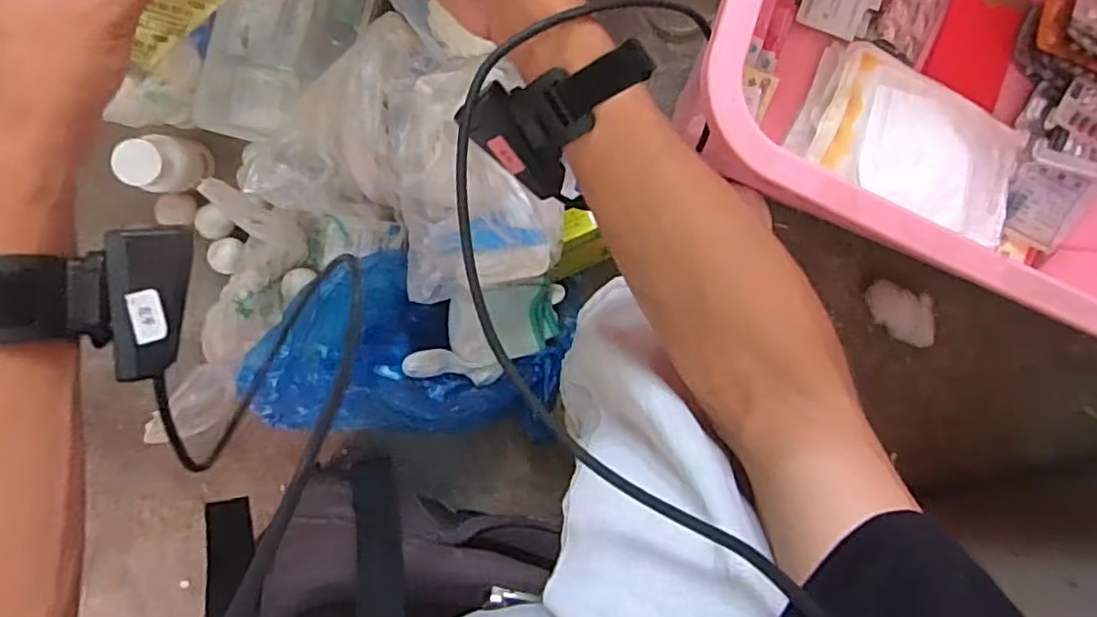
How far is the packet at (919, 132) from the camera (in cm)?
58.5
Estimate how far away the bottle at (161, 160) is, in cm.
52.9
